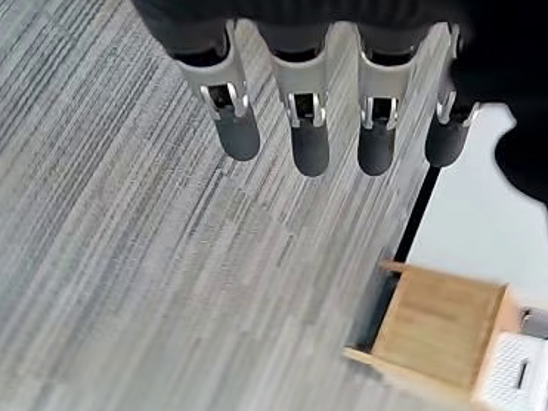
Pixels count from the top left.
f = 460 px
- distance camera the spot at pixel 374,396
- About 144.2 centimeters.
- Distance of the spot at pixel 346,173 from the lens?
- About 114.7 centimeters.
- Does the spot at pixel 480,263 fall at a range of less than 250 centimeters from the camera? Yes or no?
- Yes.
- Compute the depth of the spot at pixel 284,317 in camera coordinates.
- About 104.1 centimeters.
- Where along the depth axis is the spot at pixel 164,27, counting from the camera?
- About 9.8 centimeters.
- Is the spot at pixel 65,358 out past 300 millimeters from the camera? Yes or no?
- Yes.
